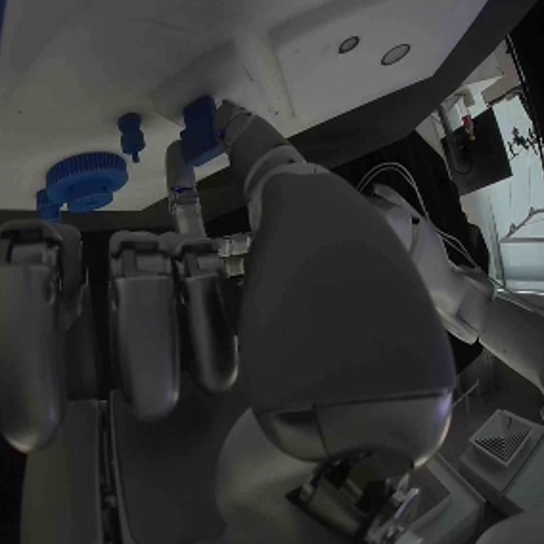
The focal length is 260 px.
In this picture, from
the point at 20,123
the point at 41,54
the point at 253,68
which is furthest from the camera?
the point at 253,68

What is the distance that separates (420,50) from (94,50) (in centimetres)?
20.9

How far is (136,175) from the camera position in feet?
0.643

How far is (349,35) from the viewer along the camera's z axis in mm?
113

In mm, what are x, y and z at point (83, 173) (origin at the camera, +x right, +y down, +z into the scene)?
(-117, -45, 128)

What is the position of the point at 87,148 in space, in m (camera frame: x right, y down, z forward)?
(-0.112, -0.056, 0.122)

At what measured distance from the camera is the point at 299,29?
100 mm

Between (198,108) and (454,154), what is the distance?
1803 millimetres

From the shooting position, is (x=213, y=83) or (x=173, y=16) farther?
(x=213, y=83)

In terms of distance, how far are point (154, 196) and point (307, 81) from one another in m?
0.203

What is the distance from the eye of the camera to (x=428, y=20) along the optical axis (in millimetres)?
112

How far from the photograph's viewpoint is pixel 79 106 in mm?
86

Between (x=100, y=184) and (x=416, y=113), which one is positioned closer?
(x=100, y=184)

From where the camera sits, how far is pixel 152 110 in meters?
0.119

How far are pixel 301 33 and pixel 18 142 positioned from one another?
15.4 centimetres

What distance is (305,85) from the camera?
0.499ft

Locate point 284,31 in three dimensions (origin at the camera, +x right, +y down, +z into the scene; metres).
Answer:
(0.008, -0.089, 0.099)

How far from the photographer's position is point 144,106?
4.45 inches

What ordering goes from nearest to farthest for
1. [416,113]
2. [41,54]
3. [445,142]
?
[41,54]
[416,113]
[445,142]

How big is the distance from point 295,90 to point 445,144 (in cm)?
175.3

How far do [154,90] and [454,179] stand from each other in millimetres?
1833

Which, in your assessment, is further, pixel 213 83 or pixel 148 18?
pixel 213 83

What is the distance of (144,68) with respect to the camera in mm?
87
